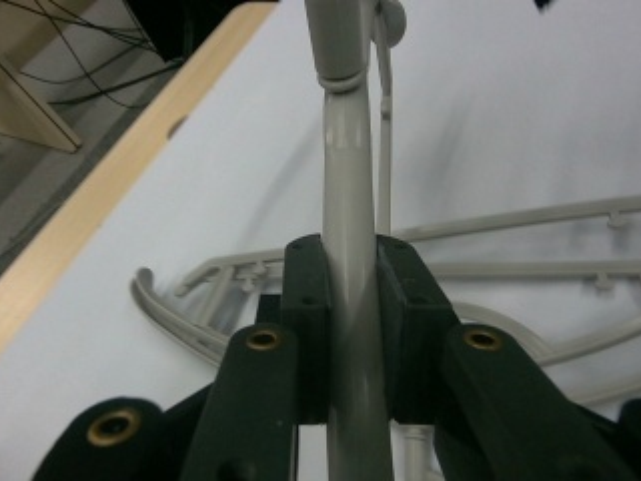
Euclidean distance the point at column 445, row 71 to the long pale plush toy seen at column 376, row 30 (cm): Not in this picture.
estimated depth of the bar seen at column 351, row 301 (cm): 10
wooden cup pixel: Not found.
